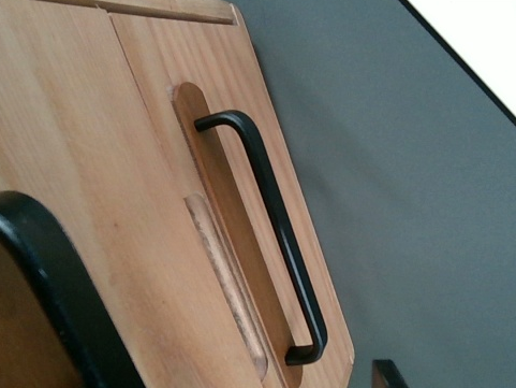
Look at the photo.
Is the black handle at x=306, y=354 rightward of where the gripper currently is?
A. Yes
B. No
A
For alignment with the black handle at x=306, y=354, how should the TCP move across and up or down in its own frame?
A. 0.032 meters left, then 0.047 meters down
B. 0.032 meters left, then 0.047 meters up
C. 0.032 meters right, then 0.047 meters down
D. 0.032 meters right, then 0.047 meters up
C
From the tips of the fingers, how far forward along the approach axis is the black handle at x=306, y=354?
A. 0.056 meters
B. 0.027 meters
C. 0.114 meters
C
